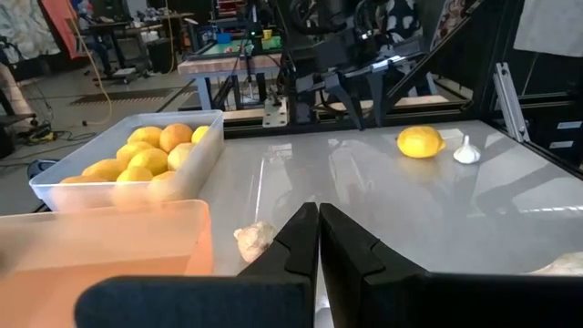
> How far does the camera sit from the surface at (406, 206) (mm)?
363
> How far is the surface at (256, 59) away from the surface at (465, 142) (mm)?
1293
> What's the z-distance of the surface at (471, 149) from the camera (mm)?
432
> Given the surface at (465, 142) and the surface at (256, 59), return the one closer to the camera.
surface at (465, 142)
> How far away from the viewer does the surface at (523, 255) sit (mm)?
283
> Please give distance of the surface at (406, 206) from the surface at (43, 189). Use mm.
436
> How far away does the surface at (43, 189) sit from the point where this was shot (mm)?
345
